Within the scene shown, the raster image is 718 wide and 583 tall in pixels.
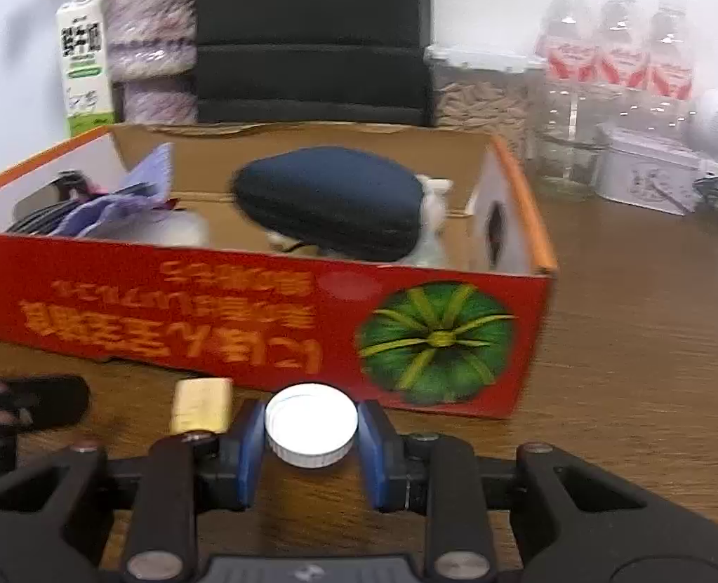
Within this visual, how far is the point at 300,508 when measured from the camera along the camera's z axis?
0.574ft

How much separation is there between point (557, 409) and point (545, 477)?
0.16 m

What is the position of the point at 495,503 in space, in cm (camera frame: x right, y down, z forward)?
(2.7, 4.1, 9.2)

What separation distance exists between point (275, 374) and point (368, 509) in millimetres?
73

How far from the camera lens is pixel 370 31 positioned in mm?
479

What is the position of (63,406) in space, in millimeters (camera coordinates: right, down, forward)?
(-96, 38, 148)

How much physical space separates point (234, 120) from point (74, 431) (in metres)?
0.44

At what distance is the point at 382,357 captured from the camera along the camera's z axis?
0.20m

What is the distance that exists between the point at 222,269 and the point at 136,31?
0.48 meters

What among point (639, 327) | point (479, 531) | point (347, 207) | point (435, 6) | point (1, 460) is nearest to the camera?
point (479, 531)

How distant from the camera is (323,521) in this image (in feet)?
0.56

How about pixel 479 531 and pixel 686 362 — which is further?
pixel 686 362

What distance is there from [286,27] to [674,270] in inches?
17.26

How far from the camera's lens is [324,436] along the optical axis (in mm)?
141

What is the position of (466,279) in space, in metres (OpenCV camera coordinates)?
(0.038, -0.004, 0.182)

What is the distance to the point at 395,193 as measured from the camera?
0.19 metres

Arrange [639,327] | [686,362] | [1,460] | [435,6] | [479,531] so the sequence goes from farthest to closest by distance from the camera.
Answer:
1. [435,6]
2. [639,327]
3. [686,362]
4. [1,460]
5. [479,531]

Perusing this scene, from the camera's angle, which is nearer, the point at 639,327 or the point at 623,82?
the point at 639,327

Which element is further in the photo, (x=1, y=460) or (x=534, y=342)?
(x=534, y=342)

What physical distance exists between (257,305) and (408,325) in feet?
0.19

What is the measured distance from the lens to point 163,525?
6.3 cm

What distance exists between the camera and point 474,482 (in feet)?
0.27

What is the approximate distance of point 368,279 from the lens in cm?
18.7
